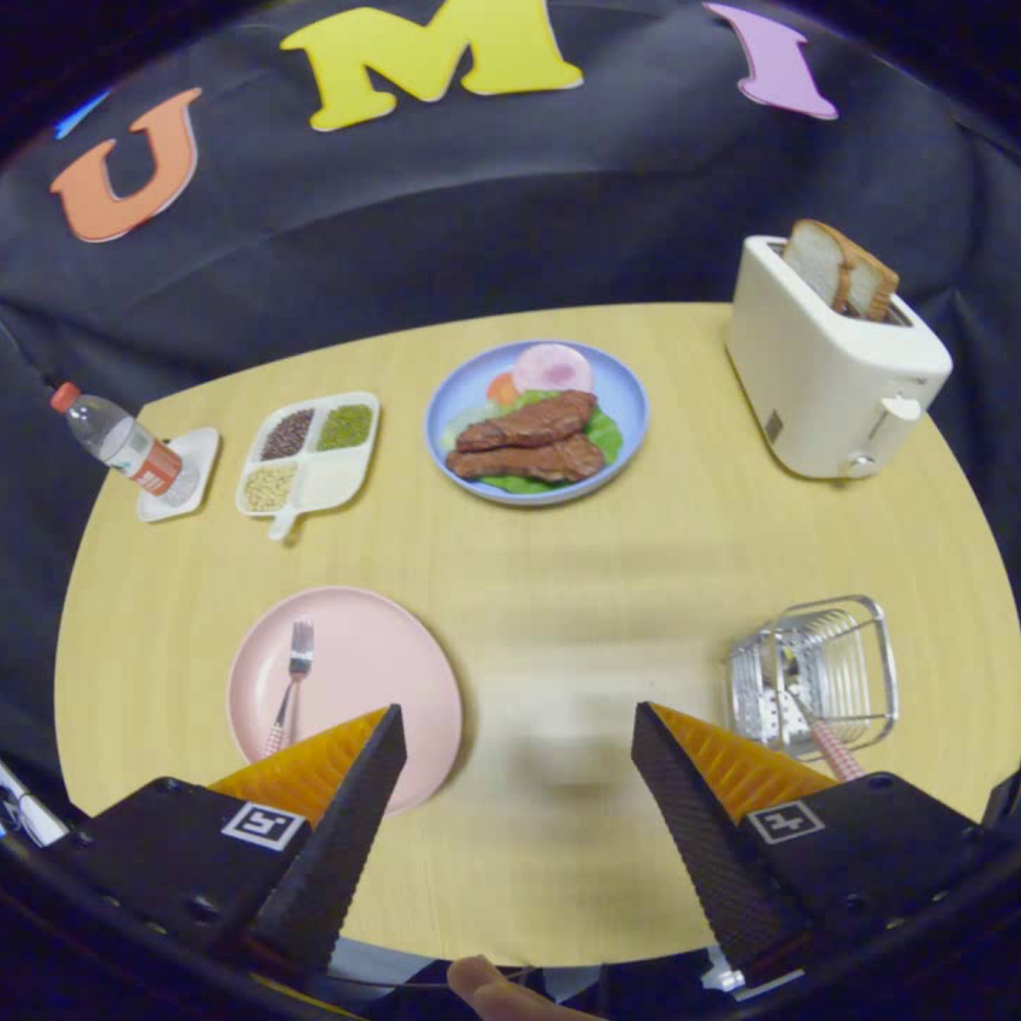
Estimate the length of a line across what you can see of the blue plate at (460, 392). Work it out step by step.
True span ≈ 20.1 cm
Opposite edges: (426, 422), (645, 422)
Apparent span = 645 - 426 = 219 px
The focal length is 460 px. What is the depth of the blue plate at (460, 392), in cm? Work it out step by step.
Distance = focal length · true span / apparent span = 460 · 20.1 / 219 = 42.2 cm
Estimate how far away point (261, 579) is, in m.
0.375
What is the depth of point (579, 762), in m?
0.267
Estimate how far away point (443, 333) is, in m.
0.526
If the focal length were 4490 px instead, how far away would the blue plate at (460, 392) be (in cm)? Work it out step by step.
Distance = focal length · true span / apparent span = 4490 · 20.1 / 219 = 412.1 cm
